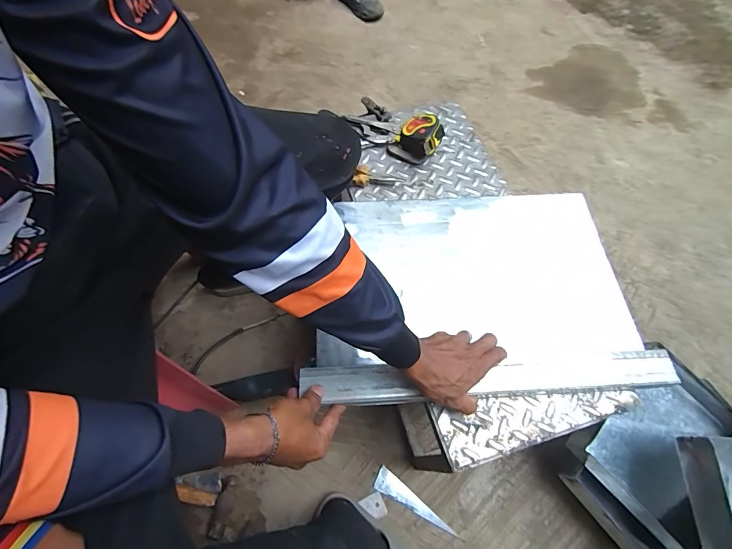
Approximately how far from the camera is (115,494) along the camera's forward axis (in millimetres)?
292

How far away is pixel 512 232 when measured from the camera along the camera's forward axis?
0.649 meters

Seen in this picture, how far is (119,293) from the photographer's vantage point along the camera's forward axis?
0.389 m

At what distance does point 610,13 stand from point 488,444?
191.2 cm

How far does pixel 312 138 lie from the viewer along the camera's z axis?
51.6 cm

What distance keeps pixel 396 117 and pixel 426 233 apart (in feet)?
0.961

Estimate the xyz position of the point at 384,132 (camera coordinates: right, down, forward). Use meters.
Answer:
(0.038, -0.288, 0.744)

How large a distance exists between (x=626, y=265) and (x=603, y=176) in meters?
0.322

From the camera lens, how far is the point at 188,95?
0.213 meters

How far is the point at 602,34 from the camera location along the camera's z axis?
1.494m

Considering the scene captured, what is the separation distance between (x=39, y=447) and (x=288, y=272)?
0.719ft

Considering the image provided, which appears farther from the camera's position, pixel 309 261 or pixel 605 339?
pixel 605 339

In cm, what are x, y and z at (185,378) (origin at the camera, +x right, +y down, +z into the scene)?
(-27.2, 15.7, 55.4)

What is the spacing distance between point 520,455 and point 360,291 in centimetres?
63.3

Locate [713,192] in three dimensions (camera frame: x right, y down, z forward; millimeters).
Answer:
(1068, -252, 1125)

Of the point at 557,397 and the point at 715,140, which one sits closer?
the point at 557,397

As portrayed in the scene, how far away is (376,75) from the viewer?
1331mm

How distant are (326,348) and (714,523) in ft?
2.009

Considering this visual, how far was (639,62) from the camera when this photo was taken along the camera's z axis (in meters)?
1.431

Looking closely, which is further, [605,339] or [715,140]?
[715,140]

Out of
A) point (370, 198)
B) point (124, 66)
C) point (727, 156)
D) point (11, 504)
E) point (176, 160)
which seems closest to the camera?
point (124, 66)

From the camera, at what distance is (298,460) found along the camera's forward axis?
40.9 centimetres

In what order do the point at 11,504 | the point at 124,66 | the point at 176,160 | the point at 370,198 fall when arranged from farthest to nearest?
1. the point at 370,198
2. the point at 11,504
3. the point at 176,160
4. the point at 124,66
